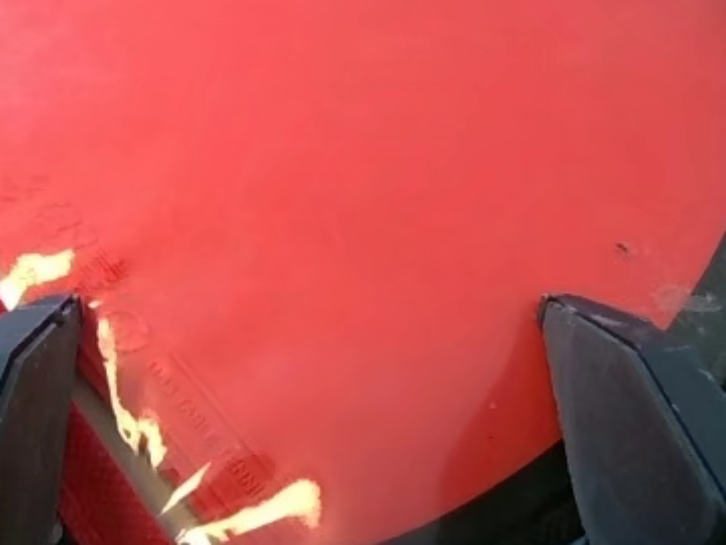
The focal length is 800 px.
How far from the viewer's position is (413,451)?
120 millimetres

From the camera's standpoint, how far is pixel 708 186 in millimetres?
140

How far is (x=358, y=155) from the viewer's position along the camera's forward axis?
132mm

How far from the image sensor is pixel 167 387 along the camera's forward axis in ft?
0.383

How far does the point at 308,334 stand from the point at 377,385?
0.042 feet

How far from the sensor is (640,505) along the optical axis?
3.64 inches

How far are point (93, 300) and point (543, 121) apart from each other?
80 millimetres

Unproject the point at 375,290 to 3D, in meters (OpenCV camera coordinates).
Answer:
(0.002, 0.003, 0.126)

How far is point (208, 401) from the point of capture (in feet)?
0.384

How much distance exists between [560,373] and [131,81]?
82 millimetres

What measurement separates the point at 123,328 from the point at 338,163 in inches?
1.72

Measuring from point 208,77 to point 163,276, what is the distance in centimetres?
3.5

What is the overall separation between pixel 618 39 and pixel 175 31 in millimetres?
77

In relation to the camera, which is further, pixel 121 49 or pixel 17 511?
pixel 121 49

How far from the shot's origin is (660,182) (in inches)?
5.45

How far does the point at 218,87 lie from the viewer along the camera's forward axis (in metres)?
0.131

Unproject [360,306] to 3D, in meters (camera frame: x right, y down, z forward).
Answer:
(-0.001, 0.005, 0.125)

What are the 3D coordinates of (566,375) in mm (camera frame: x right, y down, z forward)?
(28, 14, 114)

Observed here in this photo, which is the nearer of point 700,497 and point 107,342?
point 700,497

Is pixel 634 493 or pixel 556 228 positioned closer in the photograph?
pixel 634 493

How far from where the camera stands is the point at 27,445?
3.43 inches
